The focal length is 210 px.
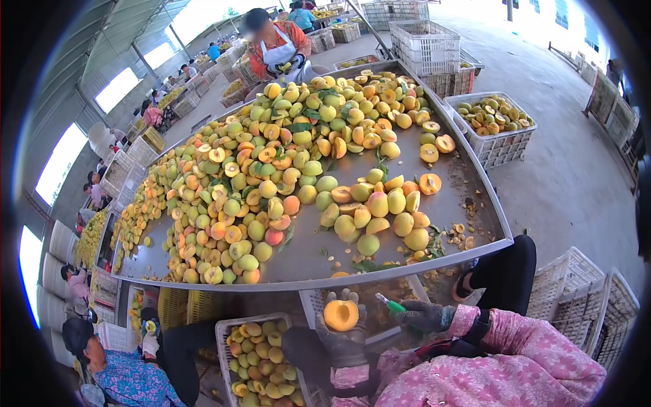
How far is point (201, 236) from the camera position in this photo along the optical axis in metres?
0.641

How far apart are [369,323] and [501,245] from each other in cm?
46.1

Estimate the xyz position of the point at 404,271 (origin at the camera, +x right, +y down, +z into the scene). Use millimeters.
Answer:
(152, 134, 427)

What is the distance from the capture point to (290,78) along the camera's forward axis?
1213 mm

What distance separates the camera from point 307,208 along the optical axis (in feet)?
2.119

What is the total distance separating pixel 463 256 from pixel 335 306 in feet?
1.027

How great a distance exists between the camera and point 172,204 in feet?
2.440

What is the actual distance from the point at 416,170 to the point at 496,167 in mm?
789

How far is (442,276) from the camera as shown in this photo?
0.779 m

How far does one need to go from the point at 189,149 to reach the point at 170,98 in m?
3.689

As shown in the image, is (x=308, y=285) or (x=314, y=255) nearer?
(x=308, y=285)

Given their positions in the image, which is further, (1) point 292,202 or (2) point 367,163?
(2) point 367,163

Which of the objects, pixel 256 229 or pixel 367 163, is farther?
pixel 367 163

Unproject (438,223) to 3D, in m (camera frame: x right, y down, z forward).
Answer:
(0.280, 0.036, 0.515)

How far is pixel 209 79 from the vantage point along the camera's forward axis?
3325mm

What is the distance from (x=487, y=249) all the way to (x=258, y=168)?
2.331 feet

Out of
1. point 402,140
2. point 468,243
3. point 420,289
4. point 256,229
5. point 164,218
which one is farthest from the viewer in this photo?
point 164,218

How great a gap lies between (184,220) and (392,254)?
2.656 ft

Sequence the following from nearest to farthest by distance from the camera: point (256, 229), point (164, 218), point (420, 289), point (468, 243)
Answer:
point (468, 243) → point (420, 289) → point (256, 229) → point (164, 218)

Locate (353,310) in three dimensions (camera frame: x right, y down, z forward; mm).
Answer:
(38, 210, 400)

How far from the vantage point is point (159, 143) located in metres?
2.609

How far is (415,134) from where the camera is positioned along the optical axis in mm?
697

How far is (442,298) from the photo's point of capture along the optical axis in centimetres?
71.1
